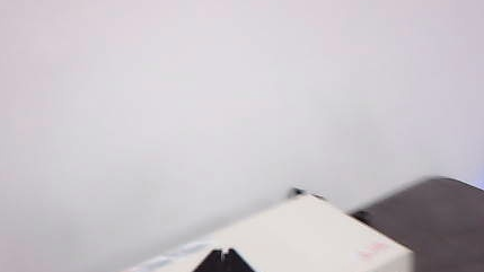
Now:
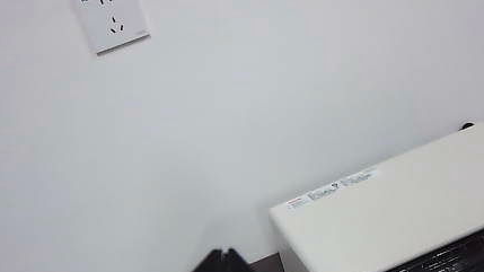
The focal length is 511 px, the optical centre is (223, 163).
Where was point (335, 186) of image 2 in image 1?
[169, 257]
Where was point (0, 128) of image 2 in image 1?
out of view
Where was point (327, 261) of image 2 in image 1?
out of view
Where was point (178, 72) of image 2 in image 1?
out of view
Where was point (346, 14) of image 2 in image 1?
[185, 77]
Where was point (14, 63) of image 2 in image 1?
out of view
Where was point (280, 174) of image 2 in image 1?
[111, 239]
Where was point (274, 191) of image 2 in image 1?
[104, 257]
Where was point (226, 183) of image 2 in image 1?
[48, 250]
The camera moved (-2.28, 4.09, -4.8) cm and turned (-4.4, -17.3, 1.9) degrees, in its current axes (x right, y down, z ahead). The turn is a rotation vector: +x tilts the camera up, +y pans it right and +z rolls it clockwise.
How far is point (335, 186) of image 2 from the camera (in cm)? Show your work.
Same point in image 1: (169, 257)
Lens distortion: small
Without the rotation = (169, 257) rotated by (4.4, 17.3, -1.9) degrees = (327, 217)
Shift in y = 217 - 186 = 31 px
Pixels from centre = 217 - 163 = 54 px
Depth = (focal length * move down - pixels from centre * move ahead) / shift = (511 * 4.09 - 54 * (-4.8)) / 31 = (2089.99 - (-259.2)) / 31 = 2349.19 / 31 = 75.8 cm
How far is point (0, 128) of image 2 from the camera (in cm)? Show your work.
Same point in image 1: out of view, so can't triangulate
Depth ≈ 78.0 cm
